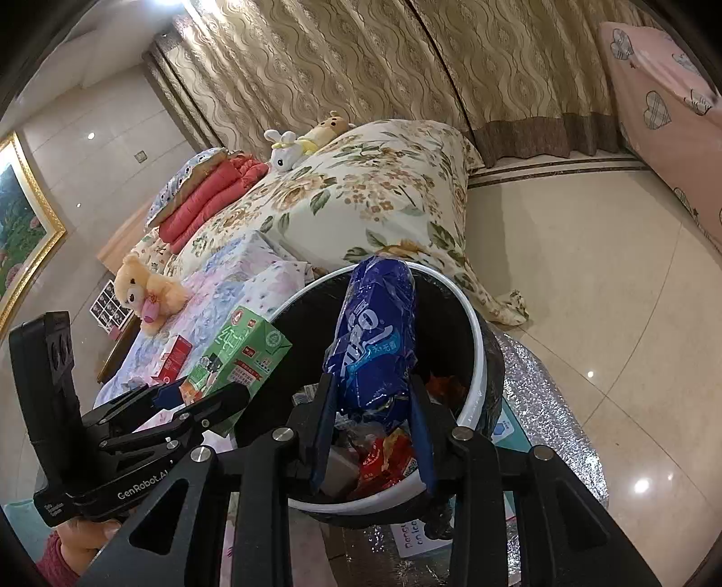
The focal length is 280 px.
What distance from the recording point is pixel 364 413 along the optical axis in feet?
0.357

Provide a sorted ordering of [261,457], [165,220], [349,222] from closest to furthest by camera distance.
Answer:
[261,457] < [349,222] < [165,220]

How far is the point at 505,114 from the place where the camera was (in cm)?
108.9

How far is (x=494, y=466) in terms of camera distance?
0.202ft

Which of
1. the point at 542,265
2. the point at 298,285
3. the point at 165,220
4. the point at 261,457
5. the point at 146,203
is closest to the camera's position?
the point at 261,457

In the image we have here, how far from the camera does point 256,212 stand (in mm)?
770

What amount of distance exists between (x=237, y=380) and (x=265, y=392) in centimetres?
7.4

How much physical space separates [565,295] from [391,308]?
766 millimetres

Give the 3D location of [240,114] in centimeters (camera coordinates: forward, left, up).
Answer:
(140.8, 86.8, 134.6)

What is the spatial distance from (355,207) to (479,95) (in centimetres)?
122.3

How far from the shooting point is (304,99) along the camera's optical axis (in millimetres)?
1310

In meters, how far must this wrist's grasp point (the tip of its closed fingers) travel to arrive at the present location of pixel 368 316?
0.034

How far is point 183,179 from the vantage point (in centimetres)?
96.8

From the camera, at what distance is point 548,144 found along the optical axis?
3.608 ft

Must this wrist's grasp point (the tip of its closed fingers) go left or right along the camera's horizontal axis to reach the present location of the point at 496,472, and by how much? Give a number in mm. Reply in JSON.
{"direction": "right", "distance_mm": 33}

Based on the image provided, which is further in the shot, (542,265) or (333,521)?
(542,265)

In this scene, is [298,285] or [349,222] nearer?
[298,285]

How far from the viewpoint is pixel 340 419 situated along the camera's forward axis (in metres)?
0.119

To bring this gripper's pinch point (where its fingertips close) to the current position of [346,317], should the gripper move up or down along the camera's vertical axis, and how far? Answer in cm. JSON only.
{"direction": "up", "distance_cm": 3.3}

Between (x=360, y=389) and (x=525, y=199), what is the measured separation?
1.264 m

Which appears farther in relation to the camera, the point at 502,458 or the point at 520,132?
the point at 520,132

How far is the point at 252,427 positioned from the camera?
0.200 meters

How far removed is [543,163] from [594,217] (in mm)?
583

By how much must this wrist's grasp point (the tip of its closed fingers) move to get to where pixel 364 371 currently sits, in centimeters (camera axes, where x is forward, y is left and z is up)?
(-1.4, 0.2, 1.1)

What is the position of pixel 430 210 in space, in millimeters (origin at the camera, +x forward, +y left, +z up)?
(573, -138, 219)

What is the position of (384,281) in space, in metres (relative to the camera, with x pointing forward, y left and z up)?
(0.151, -0.009, 0.016)

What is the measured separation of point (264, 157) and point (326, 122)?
954 millimetres
